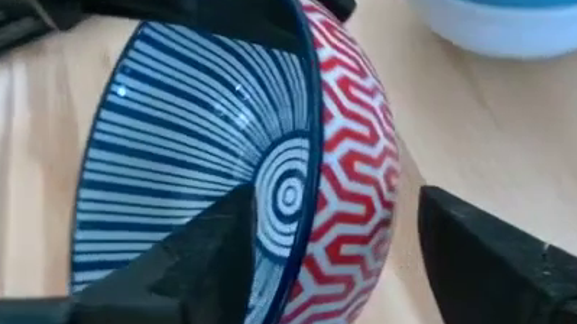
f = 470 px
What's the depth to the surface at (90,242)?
15.5 cm.
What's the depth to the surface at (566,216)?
22.1 cm.
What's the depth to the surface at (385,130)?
11.3 cm.
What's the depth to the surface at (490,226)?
8.2 cm.
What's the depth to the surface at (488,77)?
26.4 cm.
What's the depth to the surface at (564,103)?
24.5 cm.
